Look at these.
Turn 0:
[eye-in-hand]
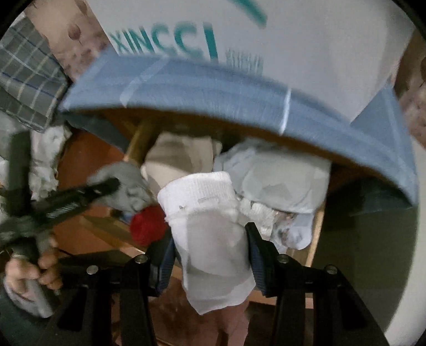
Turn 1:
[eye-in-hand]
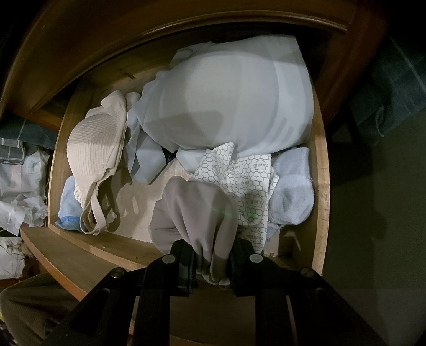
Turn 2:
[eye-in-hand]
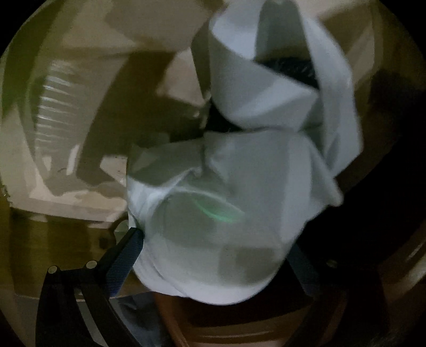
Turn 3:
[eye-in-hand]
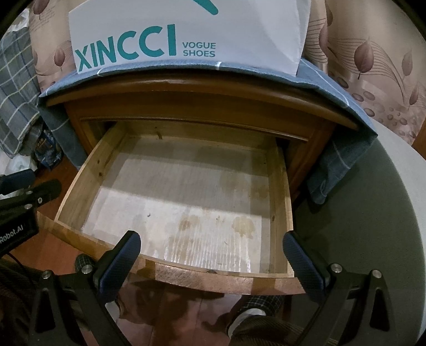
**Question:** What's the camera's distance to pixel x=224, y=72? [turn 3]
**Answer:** 14.5 centimetres

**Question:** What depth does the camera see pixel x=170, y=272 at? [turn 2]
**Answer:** 9.8 centimetres

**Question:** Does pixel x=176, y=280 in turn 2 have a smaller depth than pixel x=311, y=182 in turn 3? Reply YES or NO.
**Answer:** YES

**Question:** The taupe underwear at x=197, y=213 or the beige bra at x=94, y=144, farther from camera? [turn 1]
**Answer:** the beige bra

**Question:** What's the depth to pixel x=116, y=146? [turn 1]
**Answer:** 16.2 centimetres

